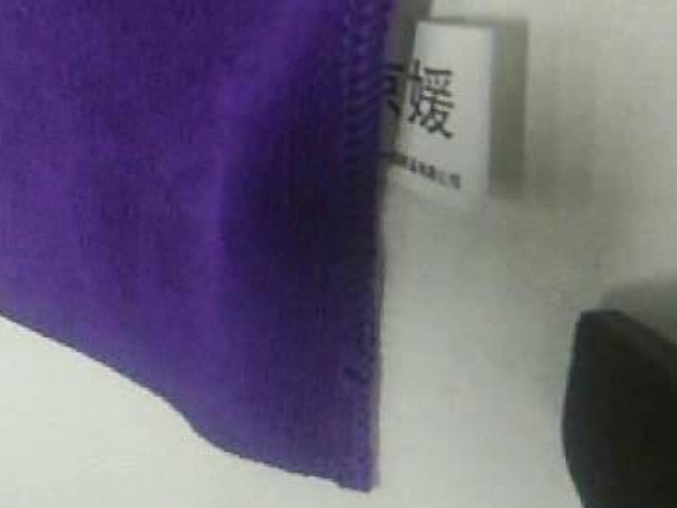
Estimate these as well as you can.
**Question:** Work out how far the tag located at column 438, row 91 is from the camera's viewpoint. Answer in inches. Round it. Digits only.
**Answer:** 5

